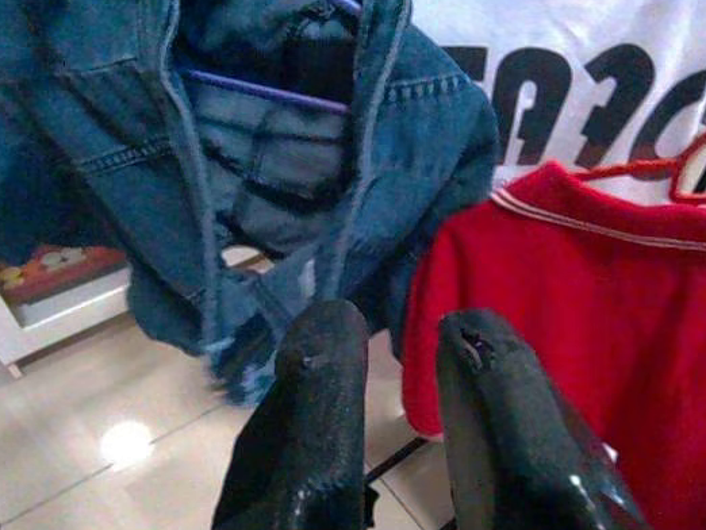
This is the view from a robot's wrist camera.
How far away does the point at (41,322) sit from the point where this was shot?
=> 110.0 centimeters
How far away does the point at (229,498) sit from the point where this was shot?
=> 6.4 centimeters
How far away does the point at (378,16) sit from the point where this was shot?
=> 26.7 centimeters
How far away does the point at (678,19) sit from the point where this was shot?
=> 39.7 centimeters
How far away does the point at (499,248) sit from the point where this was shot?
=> 35.5 centimeters
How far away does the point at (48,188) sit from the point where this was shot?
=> 36.7 centimeters
